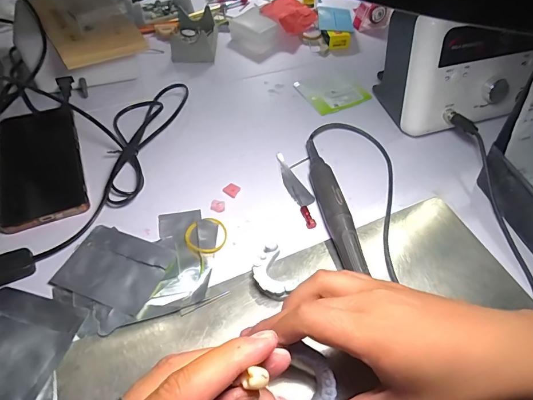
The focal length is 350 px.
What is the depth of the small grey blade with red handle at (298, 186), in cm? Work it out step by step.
Edges: (276, 153), (316, 225)
Real size ≈ 9.3 cm
Size in the image = sqrt((316 - 276)^2 + (225 - 153)^2) = 82 px
Distance = focal length * real size / size in the image = 350 * 9.3 / 82 = 39.7 cm
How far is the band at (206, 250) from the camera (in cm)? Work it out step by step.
Edges: (184, 236), (227, 236)
Real size ≈ 4.3 cm
Size in the image = 227 - 184 = 43 px
Distance = focal length * real size / size in the image = 350 * 4.3 / 43 = 35.0 cm
